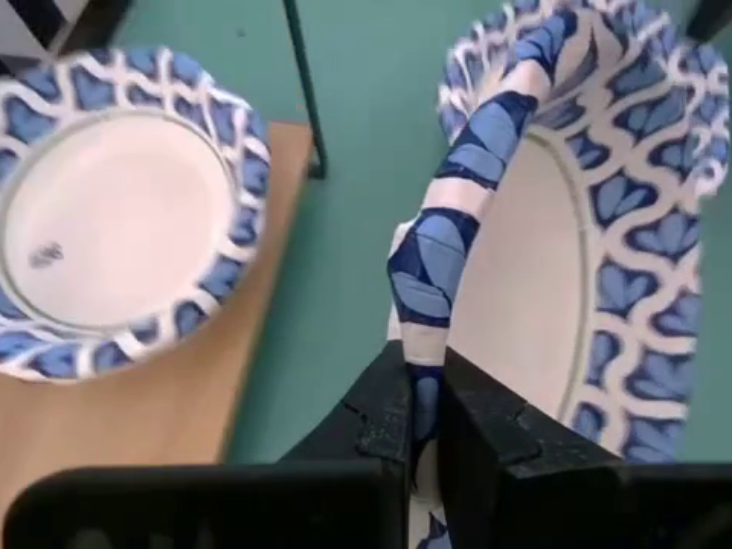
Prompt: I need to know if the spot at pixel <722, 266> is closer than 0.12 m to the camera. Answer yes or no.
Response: no

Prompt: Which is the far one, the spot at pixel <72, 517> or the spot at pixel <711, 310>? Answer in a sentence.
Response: The spot at pixel <711, 310> is deeper.

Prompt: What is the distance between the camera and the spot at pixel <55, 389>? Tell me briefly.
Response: Roughly 0.253 m.

